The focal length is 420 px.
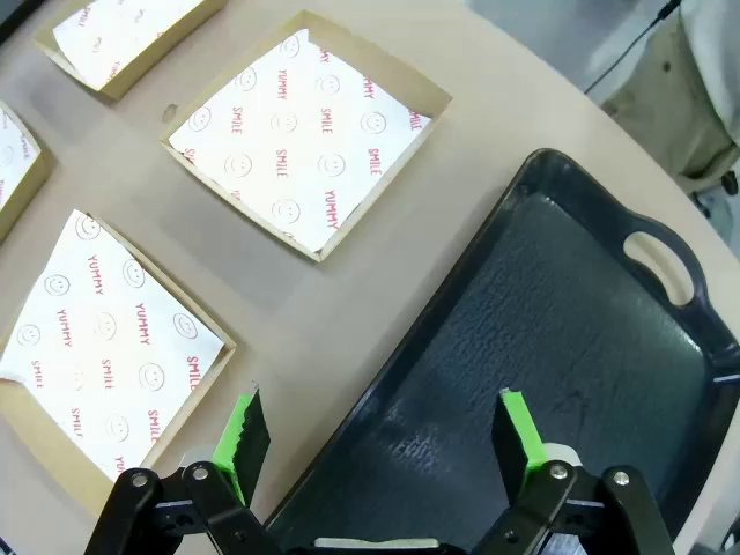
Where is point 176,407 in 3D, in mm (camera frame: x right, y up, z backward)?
(-120, -73, -226)

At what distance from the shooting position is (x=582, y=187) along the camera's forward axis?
0.271 metres

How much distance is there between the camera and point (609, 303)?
27.6cm

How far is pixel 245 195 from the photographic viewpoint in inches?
10.02

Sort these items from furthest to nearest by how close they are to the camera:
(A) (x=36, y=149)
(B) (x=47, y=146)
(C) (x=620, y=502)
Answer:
(B) (x=47, y=146)
(A) (x=36, y=149)
(C) (x=620, y=502)

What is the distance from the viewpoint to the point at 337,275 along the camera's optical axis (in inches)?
10.03

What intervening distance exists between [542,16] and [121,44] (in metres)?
1.201

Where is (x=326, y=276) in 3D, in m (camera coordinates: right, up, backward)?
(-0.030, 0.006, -0.254)

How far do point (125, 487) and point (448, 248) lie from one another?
0.750 feet

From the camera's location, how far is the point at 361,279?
257 mm

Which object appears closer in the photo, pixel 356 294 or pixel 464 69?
pixel 356 294

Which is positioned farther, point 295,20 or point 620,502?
point 295,20

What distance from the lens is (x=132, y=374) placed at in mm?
225

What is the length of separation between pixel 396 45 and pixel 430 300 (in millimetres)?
203

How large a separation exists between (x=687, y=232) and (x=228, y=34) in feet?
1.393

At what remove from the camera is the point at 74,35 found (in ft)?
0.834

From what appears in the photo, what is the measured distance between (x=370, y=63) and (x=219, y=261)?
0.571 ft

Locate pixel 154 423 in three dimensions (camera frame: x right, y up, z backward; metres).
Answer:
(-0.135, -0.083, -0.222)

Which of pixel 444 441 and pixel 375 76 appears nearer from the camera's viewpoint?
pixel 444 441

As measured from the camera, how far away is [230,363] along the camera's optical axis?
238mm

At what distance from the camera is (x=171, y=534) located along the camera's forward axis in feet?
0.273

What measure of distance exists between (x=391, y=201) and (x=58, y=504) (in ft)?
1.029

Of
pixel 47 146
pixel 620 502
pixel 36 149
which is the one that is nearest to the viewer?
pixel 620 502
